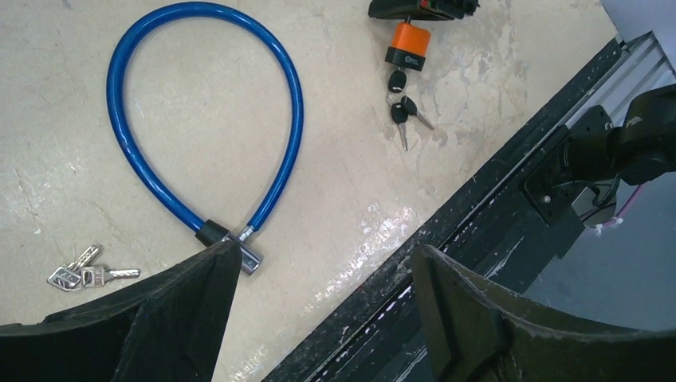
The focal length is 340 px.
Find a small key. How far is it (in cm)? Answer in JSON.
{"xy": [409, 105], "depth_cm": 38.3}
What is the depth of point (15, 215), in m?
0.27
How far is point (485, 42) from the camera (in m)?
0.45
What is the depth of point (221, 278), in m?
0.12
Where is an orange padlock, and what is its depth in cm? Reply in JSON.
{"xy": [406, 51], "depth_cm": 36.1}
